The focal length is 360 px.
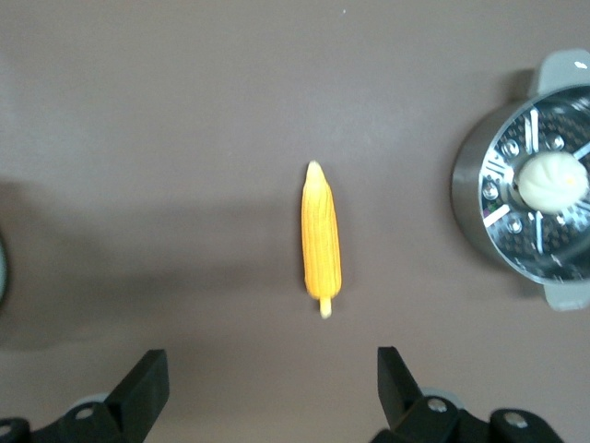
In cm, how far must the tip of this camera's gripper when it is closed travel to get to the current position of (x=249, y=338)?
38.5

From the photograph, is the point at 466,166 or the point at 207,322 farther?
the point at 207,322

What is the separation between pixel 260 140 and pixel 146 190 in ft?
0.569

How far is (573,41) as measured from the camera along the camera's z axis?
45.8 cm

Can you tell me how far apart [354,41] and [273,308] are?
0.381m

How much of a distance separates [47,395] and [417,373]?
567 millimetres

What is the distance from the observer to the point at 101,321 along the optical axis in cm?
52.5

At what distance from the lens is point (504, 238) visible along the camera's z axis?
0.490 meters

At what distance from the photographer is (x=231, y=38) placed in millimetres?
460

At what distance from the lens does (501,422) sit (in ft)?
0.310

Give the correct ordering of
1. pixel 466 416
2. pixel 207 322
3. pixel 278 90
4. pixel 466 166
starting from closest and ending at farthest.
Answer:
1. pixel 466 416
2. pixel 466 166
3. pixel 278 90
4. pixel 207 322

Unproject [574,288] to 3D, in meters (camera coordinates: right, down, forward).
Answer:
(0.341, 0.080, 0.434)

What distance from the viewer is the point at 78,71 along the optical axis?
0.468m

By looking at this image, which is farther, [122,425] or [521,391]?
[521,391]

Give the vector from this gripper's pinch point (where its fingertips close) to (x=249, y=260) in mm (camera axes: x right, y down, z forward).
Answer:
(-57, -6, 345)

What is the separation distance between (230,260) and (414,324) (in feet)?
0.930

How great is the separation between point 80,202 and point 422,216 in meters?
0.479

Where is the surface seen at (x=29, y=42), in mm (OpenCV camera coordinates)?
(-350, -235, 463)

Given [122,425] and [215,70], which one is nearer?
[122,425]

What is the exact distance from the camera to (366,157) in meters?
0.484

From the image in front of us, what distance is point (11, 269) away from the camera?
1.682 feet

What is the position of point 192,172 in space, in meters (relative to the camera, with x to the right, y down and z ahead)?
(-0.144, -0.070, 0.489)

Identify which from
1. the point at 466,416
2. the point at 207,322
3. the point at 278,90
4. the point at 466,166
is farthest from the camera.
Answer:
the point at 207,322

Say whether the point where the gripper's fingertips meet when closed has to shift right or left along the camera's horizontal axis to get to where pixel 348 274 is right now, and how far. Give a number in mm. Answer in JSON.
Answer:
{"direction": "right", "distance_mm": 83}

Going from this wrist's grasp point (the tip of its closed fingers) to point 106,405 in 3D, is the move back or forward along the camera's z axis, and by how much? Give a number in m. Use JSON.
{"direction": "back", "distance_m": 0.053}

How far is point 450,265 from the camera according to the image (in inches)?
19.99

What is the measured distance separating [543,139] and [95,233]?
24.66 inches
